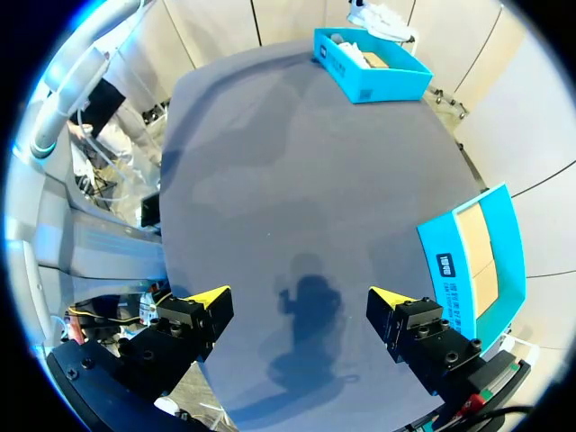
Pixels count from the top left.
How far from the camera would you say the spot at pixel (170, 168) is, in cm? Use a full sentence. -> Measured from the camera, the spot at pixel (170, 168) is 47.1 centimeters away.
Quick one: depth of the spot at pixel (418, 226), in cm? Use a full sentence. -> The camera sees the spot at pixel (418, 226) at a depth of 39.9 centimeters.
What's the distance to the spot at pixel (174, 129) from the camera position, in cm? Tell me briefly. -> The spot at pixel (174, 129) sits 51.0 centimeters from the camera.
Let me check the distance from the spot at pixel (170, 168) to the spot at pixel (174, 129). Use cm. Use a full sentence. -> The straight-line distance between the spot at pixel (170, 168) and the spot at pixel (174, 129) is 18.0 centimeters.
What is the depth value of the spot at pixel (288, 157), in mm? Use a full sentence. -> The camera sees the spot at pixel (288, 157) at a depth of 455 millimeters.
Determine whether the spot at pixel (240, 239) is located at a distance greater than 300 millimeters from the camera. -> Yes.
